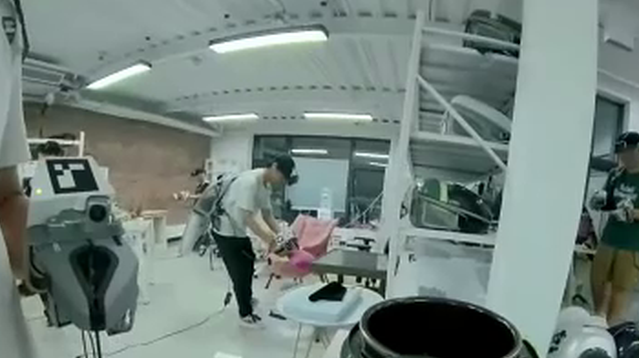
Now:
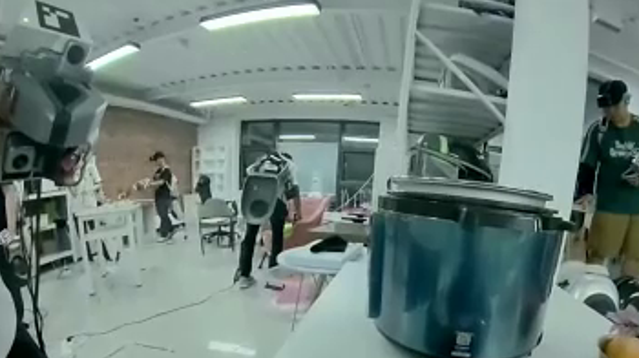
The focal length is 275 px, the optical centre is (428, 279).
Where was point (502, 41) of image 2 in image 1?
[507, 78]
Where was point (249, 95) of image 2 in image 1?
[261, 112]
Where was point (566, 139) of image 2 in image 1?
[567, 195]
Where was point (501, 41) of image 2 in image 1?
[506, 77]
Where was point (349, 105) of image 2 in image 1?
[360, 123]
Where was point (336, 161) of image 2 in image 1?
[346, 178]
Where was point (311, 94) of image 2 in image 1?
[322, 112]
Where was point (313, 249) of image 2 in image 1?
[311, 297]
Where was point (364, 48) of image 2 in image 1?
[373, 70]
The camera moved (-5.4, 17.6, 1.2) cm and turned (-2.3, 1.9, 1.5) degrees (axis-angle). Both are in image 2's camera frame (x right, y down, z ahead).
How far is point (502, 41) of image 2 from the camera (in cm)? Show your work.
In image 1: (507, 78)
Lens distortion: too large to triangulate
Estimated depth ≈ 119.4 cm
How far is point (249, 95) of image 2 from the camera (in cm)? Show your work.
In image 1: (261, 112)
Lens distortion: too large to triangulate
Estimated depth ≈ 433.2 cm
